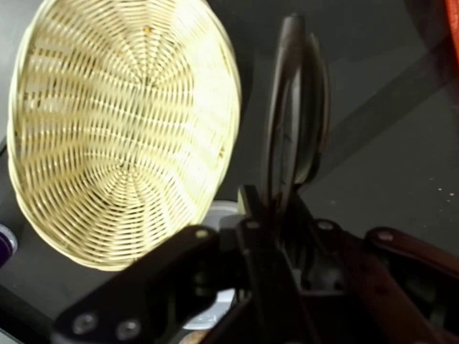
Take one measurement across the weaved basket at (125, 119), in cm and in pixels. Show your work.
Physical size ≈ 16.2 cm
Edge pixels: (7, 135), (236, 135)
Apparent size = 236 − 7 = 229 px
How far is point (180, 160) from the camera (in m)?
0.30
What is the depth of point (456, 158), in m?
0.30
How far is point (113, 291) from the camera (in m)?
0.09
